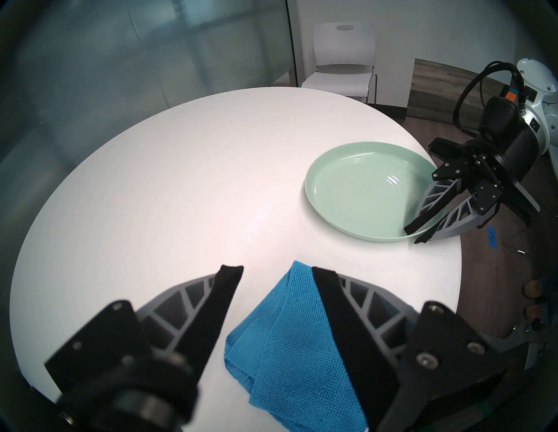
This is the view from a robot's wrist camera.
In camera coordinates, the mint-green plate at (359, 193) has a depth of 11.4 inches.
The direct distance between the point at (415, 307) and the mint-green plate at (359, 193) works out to 6.3 inches.
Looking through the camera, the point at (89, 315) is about 9.0 inches away.
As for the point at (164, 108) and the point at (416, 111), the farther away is the point at (416, 111).
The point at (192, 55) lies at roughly 34.5 inches from the camera.
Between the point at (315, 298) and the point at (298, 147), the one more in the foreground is the point at (315, 298).
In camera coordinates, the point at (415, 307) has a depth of 7.3 inches.
